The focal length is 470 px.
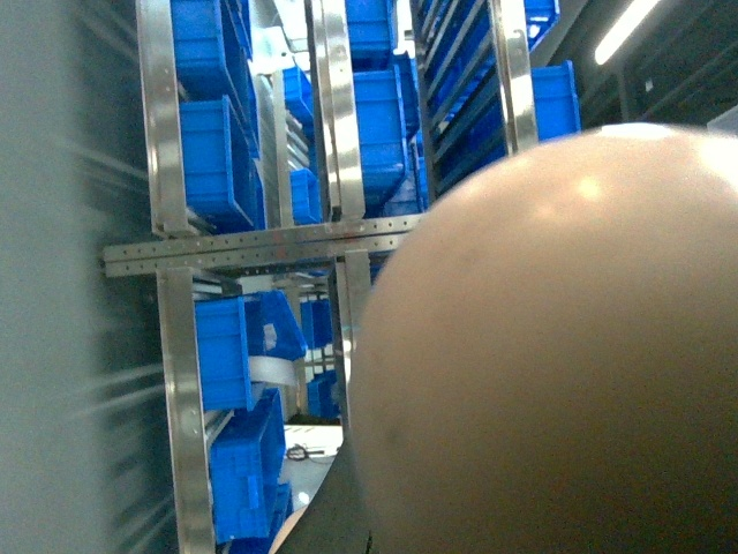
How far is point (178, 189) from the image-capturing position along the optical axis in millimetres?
1386

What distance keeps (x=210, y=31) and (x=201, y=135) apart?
1.113 feet

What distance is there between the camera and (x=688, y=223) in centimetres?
5.4

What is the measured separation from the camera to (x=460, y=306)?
6.0cm

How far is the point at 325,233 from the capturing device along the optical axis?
150.5cm

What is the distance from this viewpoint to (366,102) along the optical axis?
4.599 feet

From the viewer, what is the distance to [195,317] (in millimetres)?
1414

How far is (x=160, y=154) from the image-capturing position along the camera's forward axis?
1.386 m

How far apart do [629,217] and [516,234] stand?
13 mm

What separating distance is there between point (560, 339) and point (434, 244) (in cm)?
2.2

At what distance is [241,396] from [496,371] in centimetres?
146.8

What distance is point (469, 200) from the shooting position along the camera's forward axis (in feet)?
0.224

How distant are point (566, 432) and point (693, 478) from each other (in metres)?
0.013

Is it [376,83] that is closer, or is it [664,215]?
[664,215]

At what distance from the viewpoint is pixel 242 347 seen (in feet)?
4.628

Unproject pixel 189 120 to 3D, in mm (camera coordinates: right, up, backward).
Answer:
(-592, 528, -1431)

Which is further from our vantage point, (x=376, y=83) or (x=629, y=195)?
(x=376, y=83)

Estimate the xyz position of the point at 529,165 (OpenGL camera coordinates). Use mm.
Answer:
(21, 18, -66)

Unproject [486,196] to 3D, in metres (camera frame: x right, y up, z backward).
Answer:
(0.015, 0.013, -0.066)

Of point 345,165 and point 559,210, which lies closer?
point 559,210

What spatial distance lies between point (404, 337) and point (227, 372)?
1.456m
